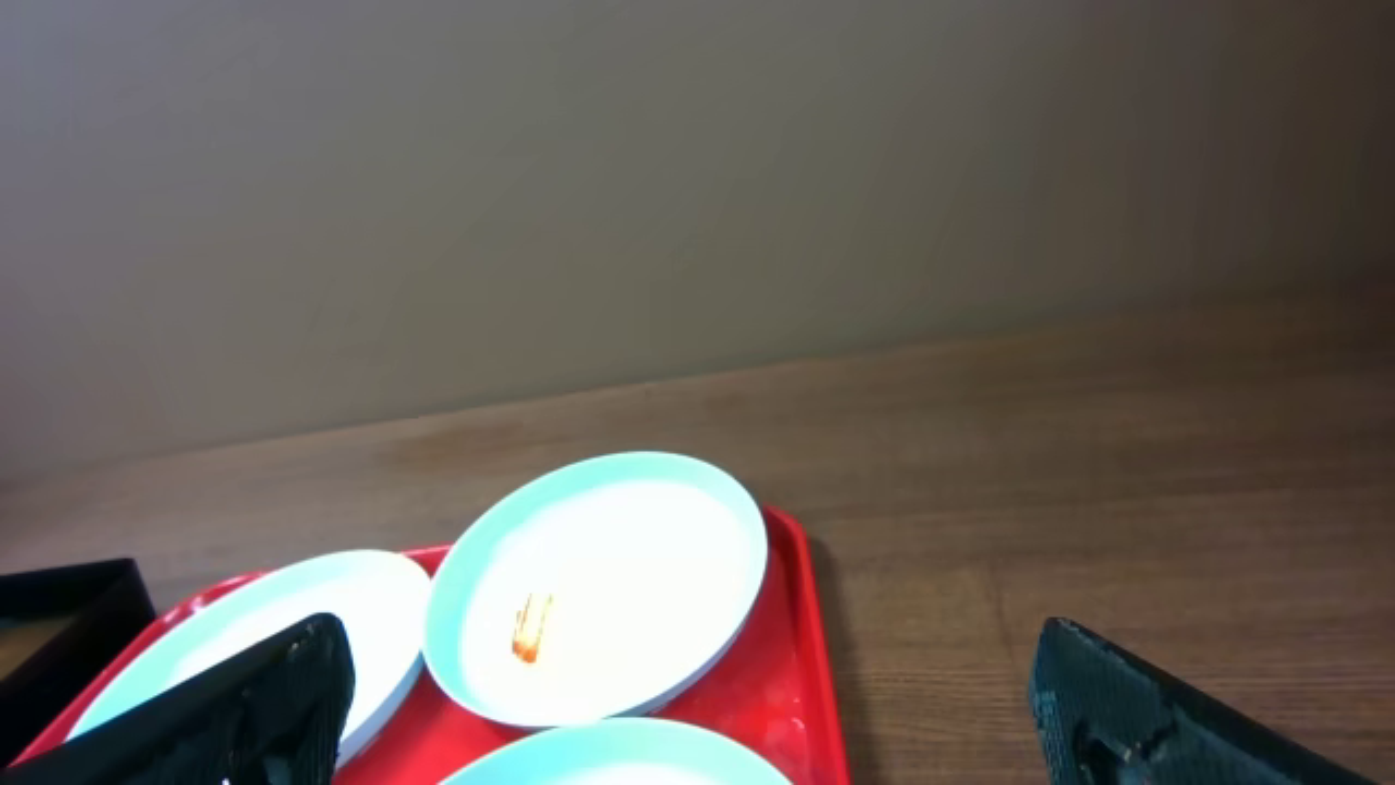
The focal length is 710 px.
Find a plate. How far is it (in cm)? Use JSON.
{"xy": [617, 548], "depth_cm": 41.3}
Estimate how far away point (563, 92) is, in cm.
55.6
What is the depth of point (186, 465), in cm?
70.6
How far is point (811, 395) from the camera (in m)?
0.559
